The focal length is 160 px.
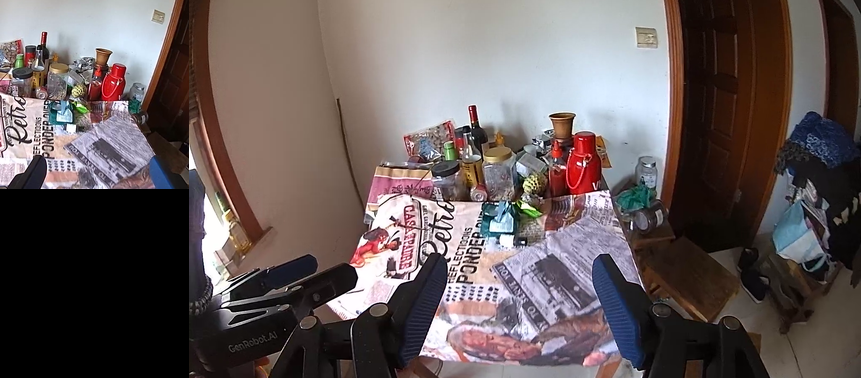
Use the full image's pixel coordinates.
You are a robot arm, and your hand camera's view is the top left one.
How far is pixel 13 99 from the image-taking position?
629 mm

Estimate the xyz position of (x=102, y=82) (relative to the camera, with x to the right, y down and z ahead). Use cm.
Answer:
(3.8, -5.8, 79.3)

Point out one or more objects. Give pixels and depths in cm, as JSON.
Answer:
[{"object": "red thermos", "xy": [113, 83], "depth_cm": 74.4}, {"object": "printed cloth", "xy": [12, 151], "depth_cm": 45.1}]

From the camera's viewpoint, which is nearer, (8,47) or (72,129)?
(72,129)

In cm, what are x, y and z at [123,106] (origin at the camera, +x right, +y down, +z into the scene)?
(14.1, 5.6, 77.9)

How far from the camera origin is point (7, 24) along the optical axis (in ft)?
2.598

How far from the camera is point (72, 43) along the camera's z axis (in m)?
0.954

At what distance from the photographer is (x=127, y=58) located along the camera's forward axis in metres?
1.080

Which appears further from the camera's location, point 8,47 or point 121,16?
point 121,16

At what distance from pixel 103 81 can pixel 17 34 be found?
57.4cm

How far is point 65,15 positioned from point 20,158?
0.772 metres

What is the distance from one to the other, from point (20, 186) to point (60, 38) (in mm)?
943

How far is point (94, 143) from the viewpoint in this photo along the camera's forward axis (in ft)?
1.815

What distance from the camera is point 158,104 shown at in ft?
6.990

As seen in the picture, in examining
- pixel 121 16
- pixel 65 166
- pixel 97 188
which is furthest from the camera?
pixel 121 16

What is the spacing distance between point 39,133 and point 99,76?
38.6 cm

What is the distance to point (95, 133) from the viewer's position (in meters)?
0.601

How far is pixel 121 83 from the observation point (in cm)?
73.9
